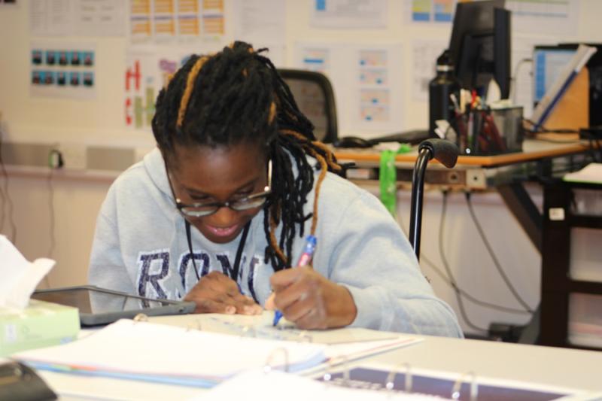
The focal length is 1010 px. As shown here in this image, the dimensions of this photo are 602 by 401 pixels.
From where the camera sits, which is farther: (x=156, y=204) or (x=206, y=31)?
(x=206, y=31)

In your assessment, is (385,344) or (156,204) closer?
(385,344)

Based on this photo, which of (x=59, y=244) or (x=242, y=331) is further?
(x=59, y=244)

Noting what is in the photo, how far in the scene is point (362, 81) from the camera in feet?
13.0

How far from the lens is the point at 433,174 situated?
285 centimetres

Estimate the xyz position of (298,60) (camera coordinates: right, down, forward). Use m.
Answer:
(-0.01, -0.56, 4.03)

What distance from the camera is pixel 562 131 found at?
3395mm

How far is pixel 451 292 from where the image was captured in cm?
390

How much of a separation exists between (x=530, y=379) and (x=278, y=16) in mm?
3109

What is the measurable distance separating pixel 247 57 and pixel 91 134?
297 centimetres

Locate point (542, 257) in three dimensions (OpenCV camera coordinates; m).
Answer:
(0.72, 0.17, 2.99)

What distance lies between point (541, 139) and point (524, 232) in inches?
14.3

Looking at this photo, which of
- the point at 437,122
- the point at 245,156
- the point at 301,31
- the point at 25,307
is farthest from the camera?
the point at 301,31

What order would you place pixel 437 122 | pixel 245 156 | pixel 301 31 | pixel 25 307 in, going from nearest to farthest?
pixel 25 307, pixel 245 156, pixel 437 122, pixel 301 31

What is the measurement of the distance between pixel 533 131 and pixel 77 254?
2193 millimetres

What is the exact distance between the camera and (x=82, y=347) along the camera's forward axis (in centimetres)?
117

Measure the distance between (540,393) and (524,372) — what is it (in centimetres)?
11

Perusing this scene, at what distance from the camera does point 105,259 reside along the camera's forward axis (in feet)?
5.78

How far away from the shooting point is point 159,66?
4336 millimetres

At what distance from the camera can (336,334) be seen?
132 centimetres

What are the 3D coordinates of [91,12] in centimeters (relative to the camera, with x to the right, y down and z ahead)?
(-93, -84, 447)

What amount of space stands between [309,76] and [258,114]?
1849 millimetres

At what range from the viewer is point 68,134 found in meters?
4.52
